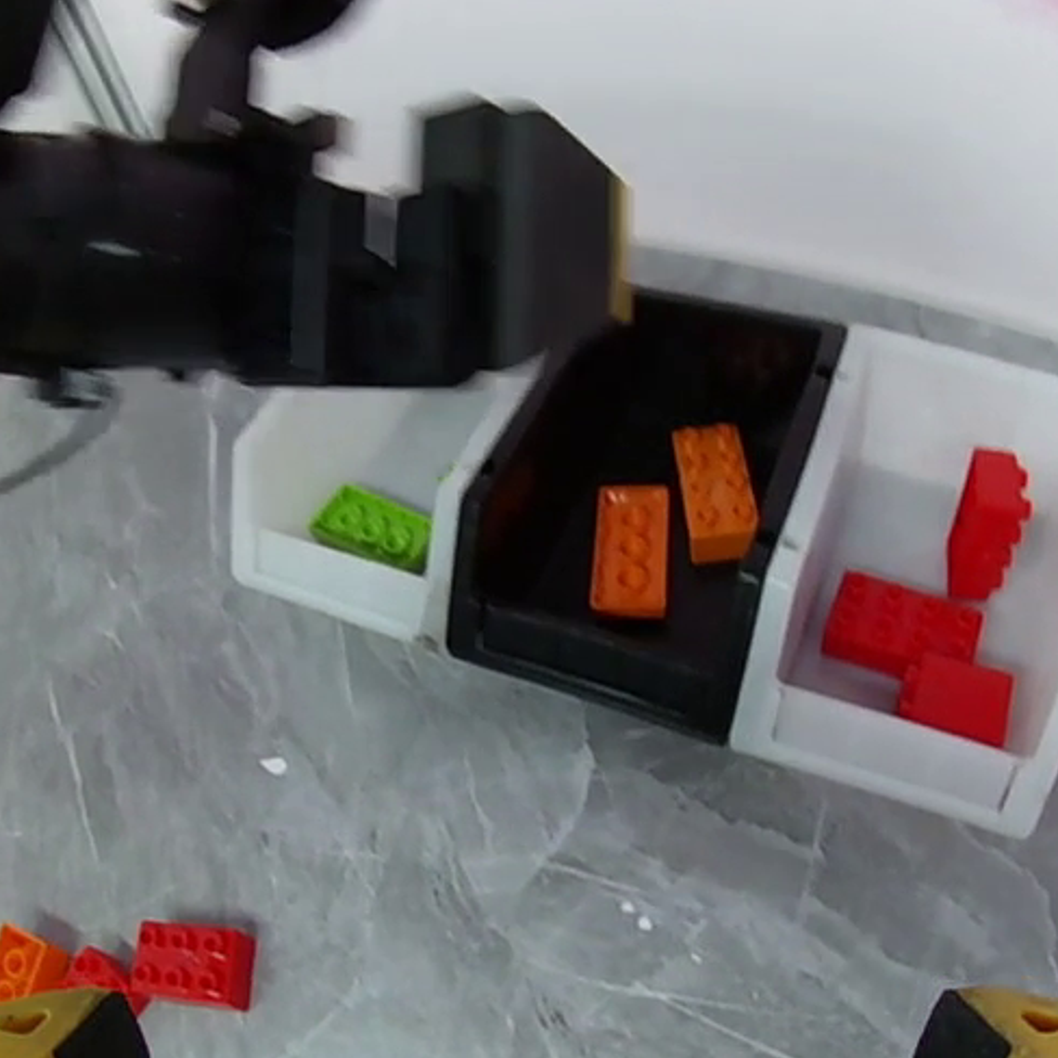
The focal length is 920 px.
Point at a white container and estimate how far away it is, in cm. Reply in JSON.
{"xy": [913, 404], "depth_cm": 36.7}
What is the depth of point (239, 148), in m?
0.181
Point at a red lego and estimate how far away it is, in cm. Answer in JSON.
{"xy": [185, 961], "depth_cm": 32.5}
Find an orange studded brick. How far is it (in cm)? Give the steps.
Position in the image: (629, 560)
Edge pixels: (594, 551), (665, 553)
Apparent size = sqrt((665 - 594)**2 + (553 - 551)**2) = 71 px
Actual size ~ 3.1 cm
Depth = focal length * actual size / apparent size = 920 * 3.1 / 71 = 40.2 cm
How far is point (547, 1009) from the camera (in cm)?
31.0
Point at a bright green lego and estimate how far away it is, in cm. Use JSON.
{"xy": [358, 523], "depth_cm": 44.0}
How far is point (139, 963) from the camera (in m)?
0.327
